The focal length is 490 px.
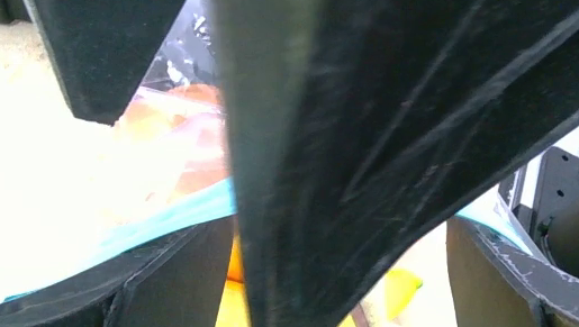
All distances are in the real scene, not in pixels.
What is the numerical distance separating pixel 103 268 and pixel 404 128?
7.0 cm

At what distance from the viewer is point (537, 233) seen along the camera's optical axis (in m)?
0.315

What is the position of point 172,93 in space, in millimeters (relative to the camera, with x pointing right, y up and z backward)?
(-73, 45, -321)

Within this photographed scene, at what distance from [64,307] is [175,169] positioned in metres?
0.226

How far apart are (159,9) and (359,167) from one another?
0.292ft

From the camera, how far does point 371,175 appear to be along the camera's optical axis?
0.211 ft

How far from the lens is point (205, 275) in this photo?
128 millimetres

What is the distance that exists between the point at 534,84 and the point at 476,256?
1.98 inches

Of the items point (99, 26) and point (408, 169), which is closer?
point (408, 169)

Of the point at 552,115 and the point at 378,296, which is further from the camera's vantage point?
the point at 378,296

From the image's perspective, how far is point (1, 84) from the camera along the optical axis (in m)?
0.318

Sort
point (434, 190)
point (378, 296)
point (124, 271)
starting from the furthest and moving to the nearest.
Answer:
1. point (378, 296)
2. point (124, 271)
3. point (434, 190)

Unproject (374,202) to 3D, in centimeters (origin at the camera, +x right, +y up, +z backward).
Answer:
(1.2, -0.6, -6.9)

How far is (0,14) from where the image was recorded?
1.103 feet

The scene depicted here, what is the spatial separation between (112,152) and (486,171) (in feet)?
0.883

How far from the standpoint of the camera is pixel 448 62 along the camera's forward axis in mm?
58

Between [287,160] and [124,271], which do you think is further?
[124,271]

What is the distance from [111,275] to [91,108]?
2.12 inches

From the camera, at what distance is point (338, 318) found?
8.4 cm

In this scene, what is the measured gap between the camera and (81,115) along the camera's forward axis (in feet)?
0.440

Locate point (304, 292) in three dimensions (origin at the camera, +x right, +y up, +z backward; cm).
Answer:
(0.2, -1.9, -7.2)

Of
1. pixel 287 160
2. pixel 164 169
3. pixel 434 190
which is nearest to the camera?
pixel 287 160

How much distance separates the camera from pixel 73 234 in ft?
0.896
